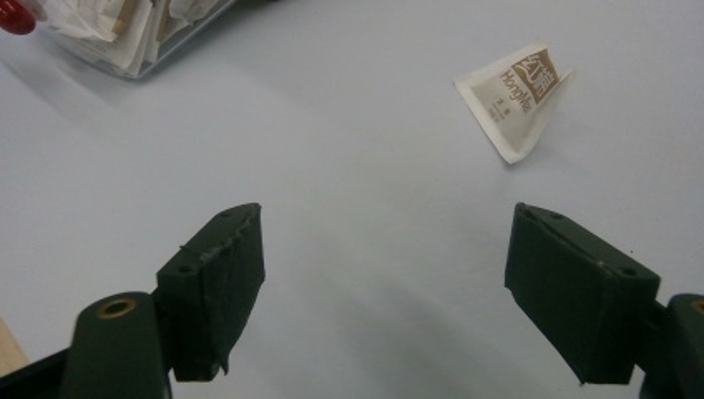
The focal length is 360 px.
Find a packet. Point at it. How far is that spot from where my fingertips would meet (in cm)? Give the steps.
Where the fingertips would meet: pixel (380, 220), depth ≈ 11.2 cm
Packet: pixel (512, 92), depth ≈ 18.4 cm
Ahead = object depth - fingertip depth = 18.4 - 11.2 = 7.2 cm
Right of the fingertips ≈ 7.3 cm
Down from the fingertips ≈ -6.1 cm
Straight-line distance = √(ahead² + right² + down²) = √(7.2² + 7.3² + (-6.1)²) = 11.9 cm
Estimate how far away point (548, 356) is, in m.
0.12
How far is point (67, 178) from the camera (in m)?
0.17
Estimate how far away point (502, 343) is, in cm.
12.7
